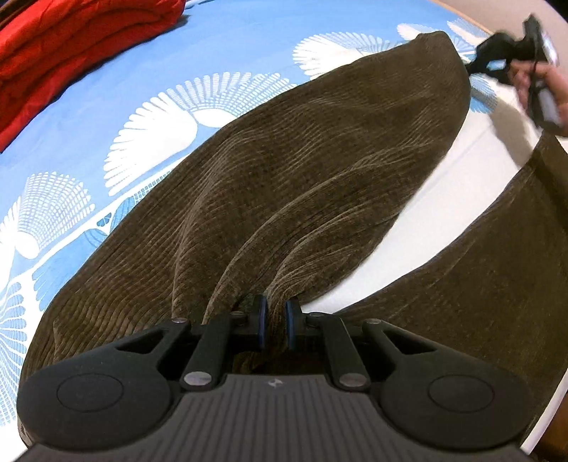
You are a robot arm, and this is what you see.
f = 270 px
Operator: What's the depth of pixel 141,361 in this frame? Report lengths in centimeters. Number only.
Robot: 6.3
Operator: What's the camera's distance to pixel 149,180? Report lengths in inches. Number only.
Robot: 11.3
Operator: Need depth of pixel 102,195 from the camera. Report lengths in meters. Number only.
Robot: 0.282
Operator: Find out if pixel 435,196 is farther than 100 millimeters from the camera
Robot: Yes.
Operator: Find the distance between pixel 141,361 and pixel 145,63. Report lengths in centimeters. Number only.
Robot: 59.0
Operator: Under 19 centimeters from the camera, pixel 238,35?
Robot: No.
